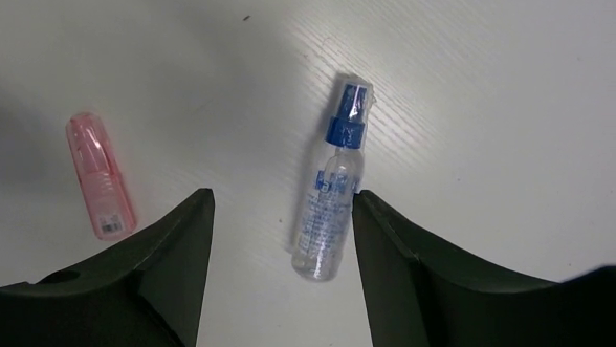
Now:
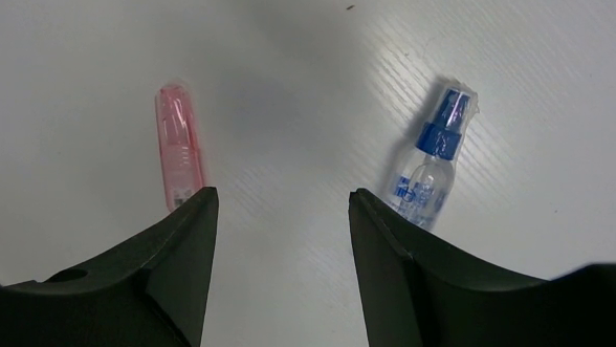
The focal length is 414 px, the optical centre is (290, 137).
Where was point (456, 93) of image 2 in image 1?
[353, 87]
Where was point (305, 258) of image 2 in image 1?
[241, 261]
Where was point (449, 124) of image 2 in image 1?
[352, 116]
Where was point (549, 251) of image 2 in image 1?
[459, 216]
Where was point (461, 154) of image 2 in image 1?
[368, 141]
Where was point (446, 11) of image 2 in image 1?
[335, 11]
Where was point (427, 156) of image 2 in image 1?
[337, 148]
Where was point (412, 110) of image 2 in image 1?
[319, 107]
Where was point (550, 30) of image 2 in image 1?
[429, 19]
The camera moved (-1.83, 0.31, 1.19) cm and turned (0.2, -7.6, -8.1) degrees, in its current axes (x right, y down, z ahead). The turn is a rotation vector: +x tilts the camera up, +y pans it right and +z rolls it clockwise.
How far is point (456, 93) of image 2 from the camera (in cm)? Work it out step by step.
In image 1: (353, 87)
Lens distortion: small
Without the rotation = (353, 87) rotated by (-0.2, 7.6, 8.1) degrees = (417, 101)
Disparity in x = 417 - 456 = -39 px
Pixels from centre = 417 - 290 = 127 px
Depth = (focal length · move right - pixels from centre · move ahead) / disparity = (414 · (-1.83) - 127 · 1.19) / (-39) = (-757.62 - 151.13) / (-39) = -908.75 / (-39) = 23.3 cm
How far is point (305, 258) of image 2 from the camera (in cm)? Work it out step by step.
In image 1: (241, 261)
Lens distortion: small
Without the rotation = (241, 261) rotated by (-0.2, 7.6, 8.1) degrees = (279, 257)
Disparity in x = 279 - 305 = -26 px
Pixels from centre = 279 - 290 = -11 px
Depth = (focal length · move right - pixels from centre · move ahead) / disparity = (414 · (-1.83) - (-11) · 1.19) / (-26) = (-757.62 - (-13.09)) / (-26) = -744.53 / (-26) = 28.6 cm
